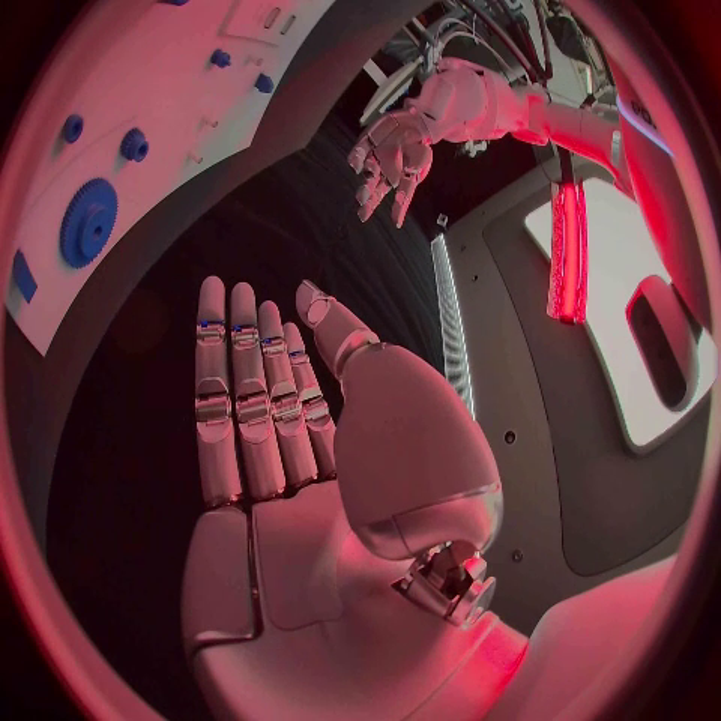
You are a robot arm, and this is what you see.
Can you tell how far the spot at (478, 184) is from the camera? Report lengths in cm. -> 196.4 cm
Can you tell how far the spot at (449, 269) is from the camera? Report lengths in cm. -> 207.4 cm
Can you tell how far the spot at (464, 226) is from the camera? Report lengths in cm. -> 213.6 cm
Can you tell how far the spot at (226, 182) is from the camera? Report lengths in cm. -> 28.7 cm
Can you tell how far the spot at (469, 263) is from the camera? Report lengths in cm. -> 187.5 cm
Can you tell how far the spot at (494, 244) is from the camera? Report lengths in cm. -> 170.3 cm
